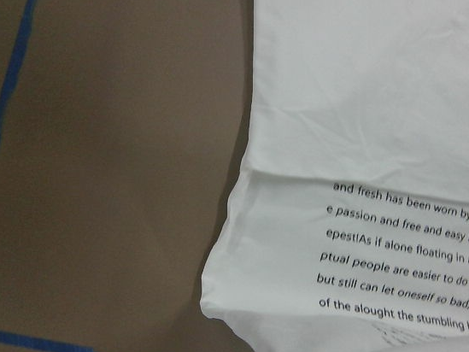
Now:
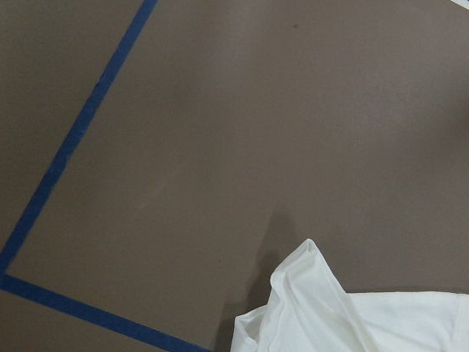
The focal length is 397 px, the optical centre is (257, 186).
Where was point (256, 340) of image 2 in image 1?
out of view
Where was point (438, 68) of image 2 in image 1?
out of view
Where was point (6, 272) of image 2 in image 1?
out of view
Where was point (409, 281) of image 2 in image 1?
out of view
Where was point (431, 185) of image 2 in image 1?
out of view
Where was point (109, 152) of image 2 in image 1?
out of view
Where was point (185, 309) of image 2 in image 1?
out of view
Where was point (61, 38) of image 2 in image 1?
out of view
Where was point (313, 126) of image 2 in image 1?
out of view
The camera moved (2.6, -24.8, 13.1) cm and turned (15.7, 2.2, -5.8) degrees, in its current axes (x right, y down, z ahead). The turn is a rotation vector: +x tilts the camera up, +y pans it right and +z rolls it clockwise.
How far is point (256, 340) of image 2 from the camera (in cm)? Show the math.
In image 1: out of view, so can't triangulate
Depth by eye ≈ 28.5 cm
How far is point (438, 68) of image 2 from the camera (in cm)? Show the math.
In image 1: out of view, so can't triangulate
Depth by eye ≈ 38.8 cm
